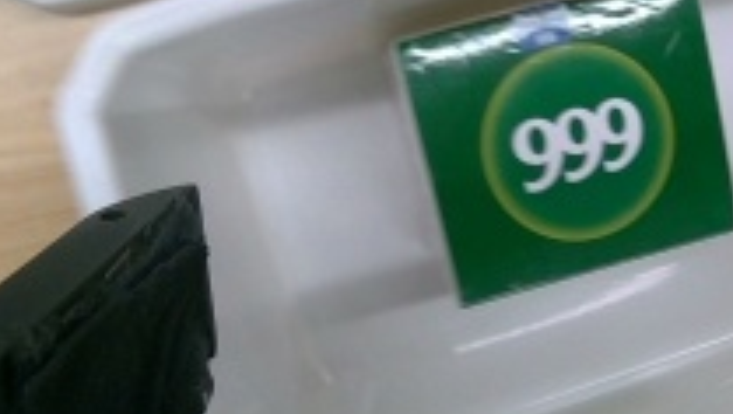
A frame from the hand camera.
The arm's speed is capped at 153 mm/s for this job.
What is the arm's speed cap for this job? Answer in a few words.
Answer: 153 mm/s
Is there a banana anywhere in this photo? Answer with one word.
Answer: No
From the camera, how far is the green box @ column 566, row 138? A rough figure will do. Use a full sentence.
Answer: The scene depth at the green box @ column 566, row 138 is 0.20 m.
Can you measure point column 464, row 233 to the green box @ column 566, row 138? A rough figure will do. Use a full sentence.
Answer: Point column 464, row 233 and the green box @ column 566, row 138 sit about 0.04 m from each other.
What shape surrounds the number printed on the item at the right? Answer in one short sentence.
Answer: A circle with a yellowish outline surrounds the number.
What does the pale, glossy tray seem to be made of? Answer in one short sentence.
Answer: It seems to be made of plastic.
Point column 5, row 29 to point column 482, row 107, how far? A rough figure will do. Use a full sentence.
Answer: The distance from point column 5, row 29 to point column 482, row 107 is 0.17 m.
What's the distance from my viewpoint to point column 650, row 306? A rough figure will do. Use a full sentence.
Answer: The distance between the lens and point column 650, row 306 is 0.29 m.
